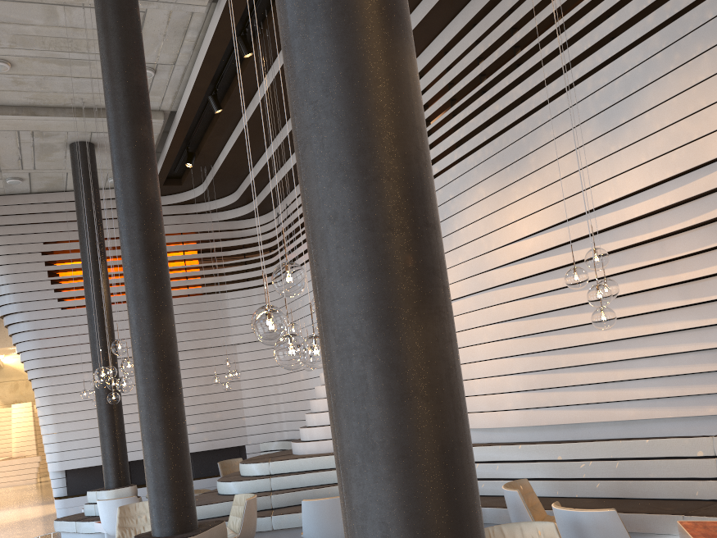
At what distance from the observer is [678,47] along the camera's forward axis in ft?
17.1

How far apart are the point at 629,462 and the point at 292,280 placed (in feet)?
14.4

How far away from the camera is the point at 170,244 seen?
14560 millimetres

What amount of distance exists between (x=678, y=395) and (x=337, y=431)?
16.3 ft

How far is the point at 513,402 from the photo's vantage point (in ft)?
23.9

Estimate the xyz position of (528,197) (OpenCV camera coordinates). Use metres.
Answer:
(1.58, -0.66, 6.79)

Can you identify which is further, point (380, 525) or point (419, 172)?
point (419, 172)

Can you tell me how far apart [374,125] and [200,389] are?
1269cm

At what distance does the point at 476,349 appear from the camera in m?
7.71

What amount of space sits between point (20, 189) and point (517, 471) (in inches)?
417

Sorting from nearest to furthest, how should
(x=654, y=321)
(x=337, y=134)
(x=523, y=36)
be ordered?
(x=337, y=134), (x=654, y=321), (x=523, y=36)

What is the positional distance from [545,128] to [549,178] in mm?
441

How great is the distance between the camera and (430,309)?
6.09 feet

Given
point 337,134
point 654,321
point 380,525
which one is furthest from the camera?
point 654,321

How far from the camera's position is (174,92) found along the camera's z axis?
10.4 metres

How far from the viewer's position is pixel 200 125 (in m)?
11.5

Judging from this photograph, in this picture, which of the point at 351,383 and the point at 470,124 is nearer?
the point at 351,383

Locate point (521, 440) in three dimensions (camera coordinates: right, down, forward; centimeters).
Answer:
(169, 178, 738)

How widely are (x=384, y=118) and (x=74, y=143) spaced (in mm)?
10462

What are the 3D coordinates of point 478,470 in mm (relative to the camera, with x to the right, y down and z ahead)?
(1277, 2143, 7564)

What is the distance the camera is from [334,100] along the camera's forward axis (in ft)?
6.31

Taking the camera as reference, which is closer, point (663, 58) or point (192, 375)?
point (663, 58)

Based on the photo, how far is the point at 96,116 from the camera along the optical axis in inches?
414
